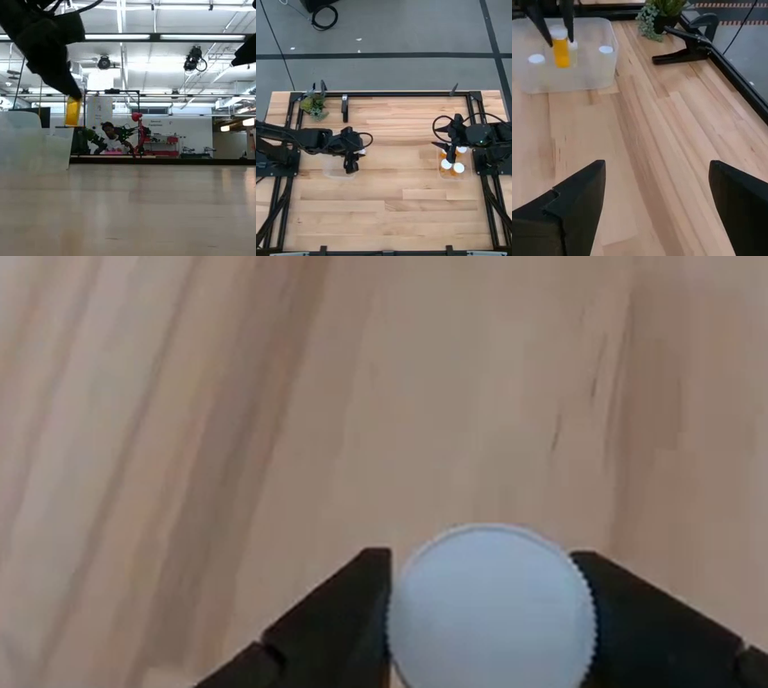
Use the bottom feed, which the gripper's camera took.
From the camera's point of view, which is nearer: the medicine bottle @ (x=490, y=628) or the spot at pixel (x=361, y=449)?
the medicine bottle @ (x=490, y=628)
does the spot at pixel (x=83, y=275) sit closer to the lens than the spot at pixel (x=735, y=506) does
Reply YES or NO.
NO
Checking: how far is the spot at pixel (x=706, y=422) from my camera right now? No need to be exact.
approx. 23 centimetres
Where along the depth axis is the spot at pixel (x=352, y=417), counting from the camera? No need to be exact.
approx. 24 centimetres
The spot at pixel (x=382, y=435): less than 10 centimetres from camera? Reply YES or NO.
NO
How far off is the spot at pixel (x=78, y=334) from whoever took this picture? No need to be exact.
approx. 26 centimetres
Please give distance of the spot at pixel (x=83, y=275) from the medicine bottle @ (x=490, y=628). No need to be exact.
approx. 23 centimetres
